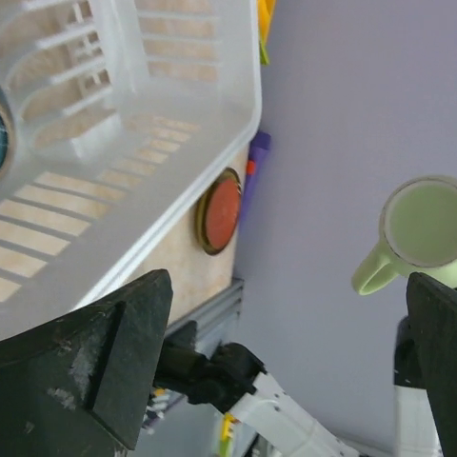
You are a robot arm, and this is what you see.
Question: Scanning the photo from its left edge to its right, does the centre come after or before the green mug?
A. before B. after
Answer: A.

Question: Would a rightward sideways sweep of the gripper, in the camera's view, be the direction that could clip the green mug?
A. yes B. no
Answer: A.

